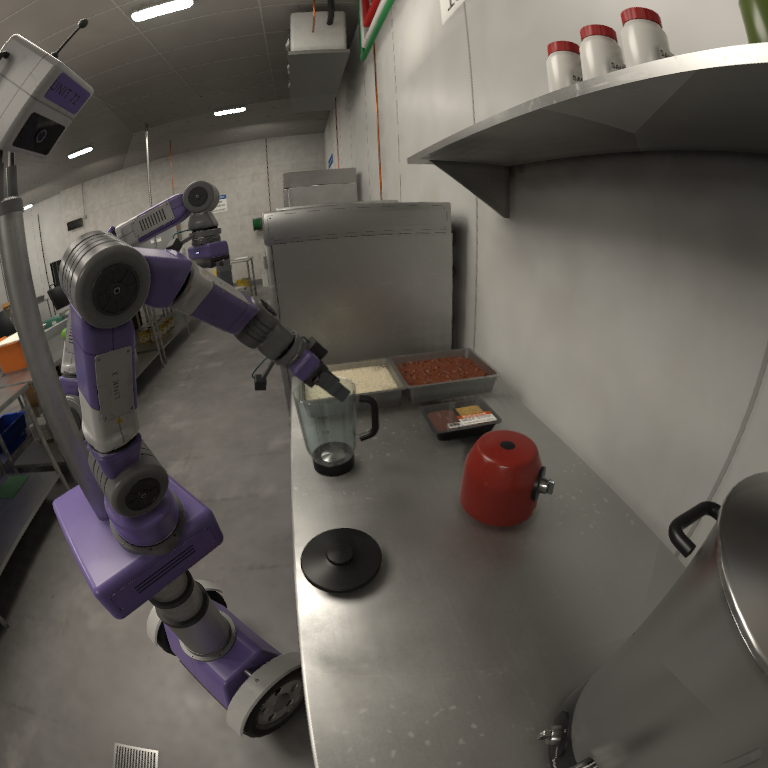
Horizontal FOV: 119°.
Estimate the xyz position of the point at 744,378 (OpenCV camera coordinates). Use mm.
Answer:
(609, -9, 415)

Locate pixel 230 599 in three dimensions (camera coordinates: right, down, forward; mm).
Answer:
(-682, 957, 1356)

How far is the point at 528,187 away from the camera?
95.3 centimetres

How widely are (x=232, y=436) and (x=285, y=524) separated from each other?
3.426 feet

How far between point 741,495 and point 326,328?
56.33 inches

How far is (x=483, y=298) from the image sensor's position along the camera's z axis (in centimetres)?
139.8

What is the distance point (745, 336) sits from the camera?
404 millimetres

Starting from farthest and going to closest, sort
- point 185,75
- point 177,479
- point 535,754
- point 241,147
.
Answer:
point 241,147 > point 185,75 > point 177,479 > point 535,754

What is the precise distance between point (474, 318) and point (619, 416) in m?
0.85

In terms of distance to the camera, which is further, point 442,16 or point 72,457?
point 442,16

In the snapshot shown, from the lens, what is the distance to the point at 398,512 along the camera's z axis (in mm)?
737

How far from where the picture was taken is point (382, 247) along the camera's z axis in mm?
1388

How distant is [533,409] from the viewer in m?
1.15

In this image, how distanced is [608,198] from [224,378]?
360.8cm

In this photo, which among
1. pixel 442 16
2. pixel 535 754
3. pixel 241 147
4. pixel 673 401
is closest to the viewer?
pixel 535 754

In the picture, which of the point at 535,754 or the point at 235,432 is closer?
the point at 535,754

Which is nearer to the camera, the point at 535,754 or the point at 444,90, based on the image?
the point at 535,754

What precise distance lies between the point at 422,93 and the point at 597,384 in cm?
173.8

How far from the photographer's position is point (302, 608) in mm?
530

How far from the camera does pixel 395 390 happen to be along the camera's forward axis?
110.0cm

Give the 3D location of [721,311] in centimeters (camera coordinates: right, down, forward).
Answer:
(58.8, -12.6, 44.7)

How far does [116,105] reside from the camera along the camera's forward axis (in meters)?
3.14

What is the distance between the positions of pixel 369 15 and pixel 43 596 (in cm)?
435.6
